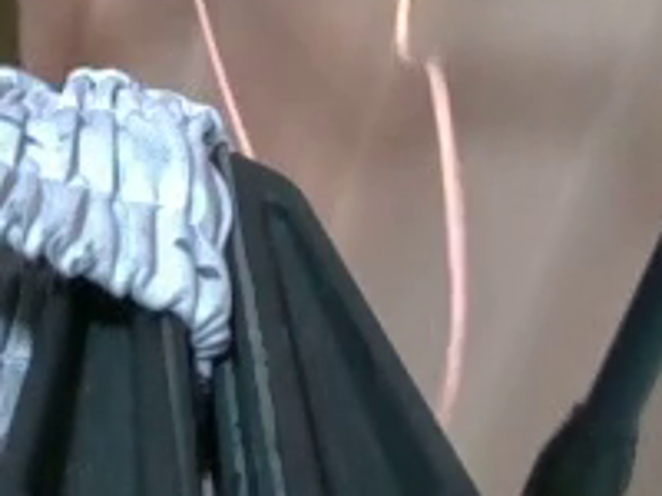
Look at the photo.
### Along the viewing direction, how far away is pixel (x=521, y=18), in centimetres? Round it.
57 cm

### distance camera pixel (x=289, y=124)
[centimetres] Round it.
60 cm

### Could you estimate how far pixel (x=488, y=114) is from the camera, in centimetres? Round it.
59 cm

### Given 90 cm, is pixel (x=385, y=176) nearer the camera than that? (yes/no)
Yes

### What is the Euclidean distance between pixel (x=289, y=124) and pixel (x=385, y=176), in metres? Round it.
0.06 m

